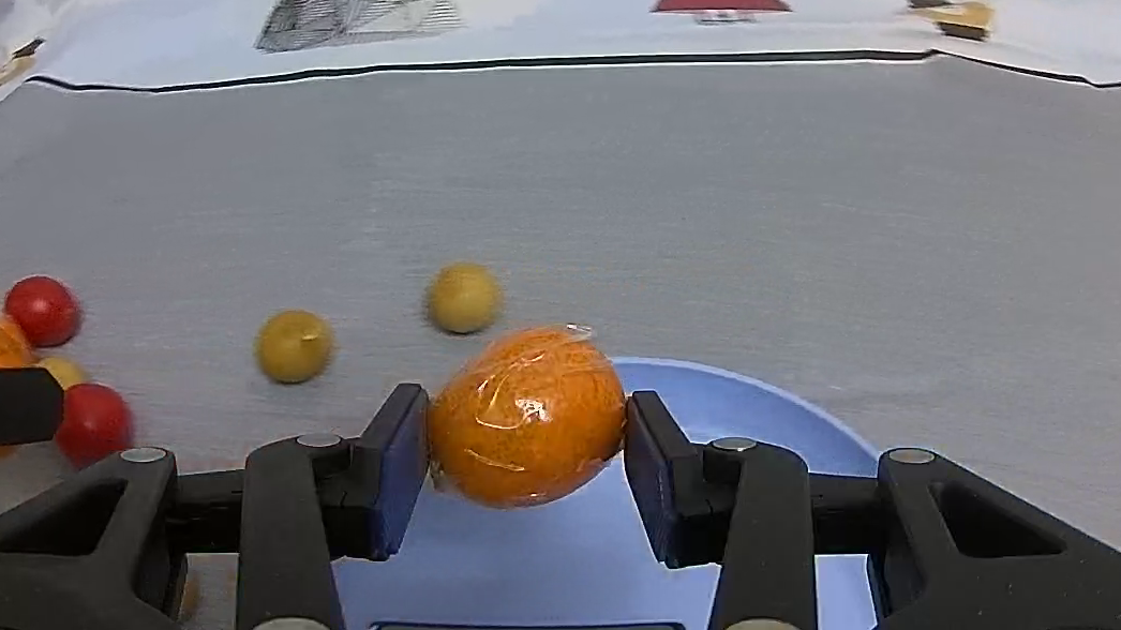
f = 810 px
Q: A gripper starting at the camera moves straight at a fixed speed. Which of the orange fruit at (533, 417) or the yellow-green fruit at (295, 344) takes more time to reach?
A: the yellow-green fruit
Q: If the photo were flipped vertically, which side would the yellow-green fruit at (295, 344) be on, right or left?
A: left
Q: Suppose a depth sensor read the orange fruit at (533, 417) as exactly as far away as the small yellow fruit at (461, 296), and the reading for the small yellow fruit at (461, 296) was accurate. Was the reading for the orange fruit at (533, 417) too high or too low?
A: too high
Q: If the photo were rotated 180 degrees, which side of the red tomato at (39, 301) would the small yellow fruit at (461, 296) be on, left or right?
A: left
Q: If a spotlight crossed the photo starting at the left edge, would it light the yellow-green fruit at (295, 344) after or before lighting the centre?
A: before
